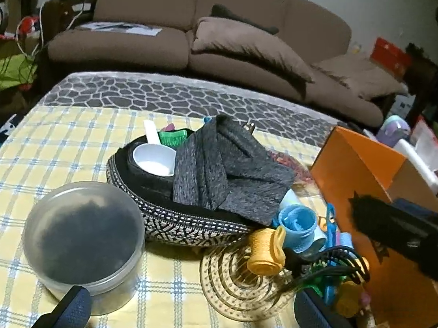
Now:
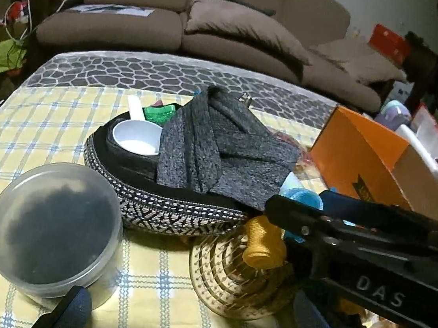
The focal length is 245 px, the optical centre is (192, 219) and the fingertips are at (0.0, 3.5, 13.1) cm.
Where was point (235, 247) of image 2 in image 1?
[240, 257]
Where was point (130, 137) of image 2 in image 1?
[148, 160]
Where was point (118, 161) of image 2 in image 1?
[139, 180]
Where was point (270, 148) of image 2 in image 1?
[270, 170]
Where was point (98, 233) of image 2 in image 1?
[122, 244]
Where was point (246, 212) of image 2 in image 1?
[249, 226]
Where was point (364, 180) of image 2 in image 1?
[359, 196]
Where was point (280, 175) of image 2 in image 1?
[279, 193]
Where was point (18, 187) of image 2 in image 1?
[49, 201]
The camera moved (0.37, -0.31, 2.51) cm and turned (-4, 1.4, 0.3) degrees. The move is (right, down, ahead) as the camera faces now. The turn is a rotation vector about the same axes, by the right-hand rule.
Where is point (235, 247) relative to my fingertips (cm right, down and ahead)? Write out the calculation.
Same point in image 1: (240, 257)
Lens distortion: small
Corrected for the turn = (240, 257) rotated by (4, -1.4, -0.3) degrees = (234, 239)
Shift in y = 239 − 247 = -8 px, too small to triangulate
Depth by eye ≈ 19.0 cm
Right of the camera = (x − centre x) × depth / focal length = (235 − 192) × 19.0 / 245 = 3.3 cm
Down from the camera = (y − centre y) × depth / focal length = (247 − 219) × 19.0 / 245 = 2.2 cm
From the fingertips = (right, down, depth) − fingertips = (3.3, 2.2, 19.0) − (0.0, 3.5, 13.1) = (3.3, -1.3, 5.9) cm
Is that point where the fingertips would close? no
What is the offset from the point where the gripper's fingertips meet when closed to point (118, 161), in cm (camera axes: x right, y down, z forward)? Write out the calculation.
Same point in image 1: (139, 180)
Lens distortion: too large to triangulate
Depth by eye ≈ 16.4 cm
Right of the camera ≈ -5.2 cm
Down from the camera ≈ -4.1 cm
From the fingertips = (right, down, depth) − fingertips = (-5.2, -4.1, 16.4) − (0.0, 3.5, 13.1) = (-5.2, -7.6, 3.3) cm
Is that point where the fingertips would close? no
